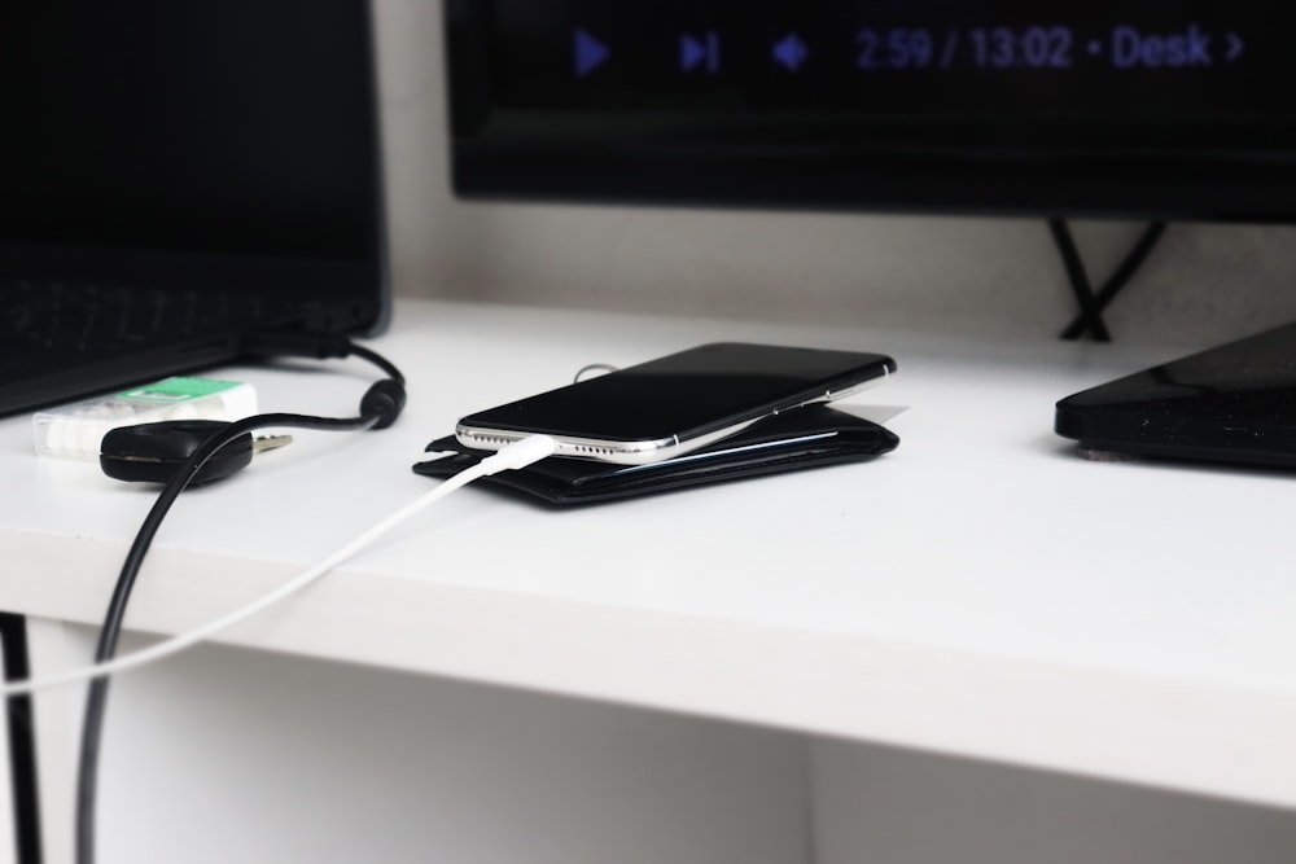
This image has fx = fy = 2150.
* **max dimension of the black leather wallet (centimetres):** 12.3
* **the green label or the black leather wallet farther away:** green label
